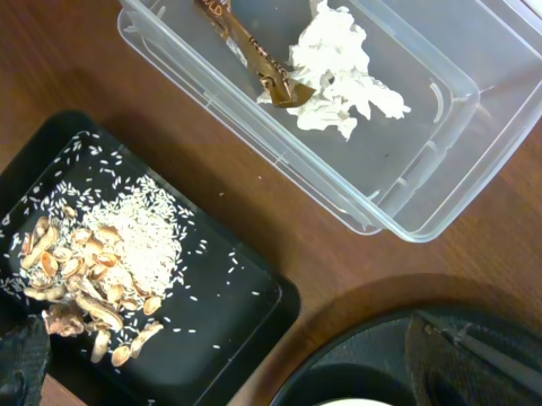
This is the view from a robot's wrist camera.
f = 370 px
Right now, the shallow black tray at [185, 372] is 280mm from the gripper tips.
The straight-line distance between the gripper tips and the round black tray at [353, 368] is 304mm.
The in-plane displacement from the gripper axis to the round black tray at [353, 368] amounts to 118mm right and 221mm down.
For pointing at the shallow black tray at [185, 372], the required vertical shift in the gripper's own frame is down.
